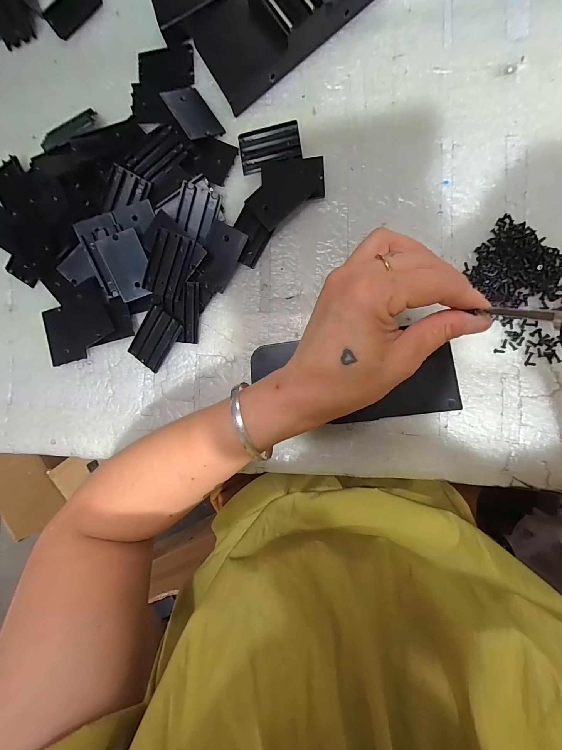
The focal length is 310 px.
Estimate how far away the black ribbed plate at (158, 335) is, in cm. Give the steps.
Opposite edges: (169, 314), (139, 361)
True size ~ 5.1 cm
Size in the image = sqrt((169 - 139)**2 + (361 - 314)**2) = 56 px
Depth = focal length * true size / size in the image = 310 * 5.1 / 56 = 28.2 cm
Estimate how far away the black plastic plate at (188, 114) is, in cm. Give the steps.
Opposite edges: (160, 93), (225, 133)
True size ~ 6.9 cm
Size in the image = sqrt((225 - 160)**2 + (133 - 93)**2) = 76 px
Depth = focal length * true size / size in the image = 310 * 6.9 / 76 = 28.1 cm
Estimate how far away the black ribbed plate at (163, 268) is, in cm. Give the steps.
Opposite edges: (180, 234), (157, 300)
True size ~ 6.1 cm
Size in the image = sqrt((180 - 157)**2 + (300 - 234)**2) = 70 px
Depth = focal length * true size / size in the image = 310 * 6.1 / 70 = 27.0 cm
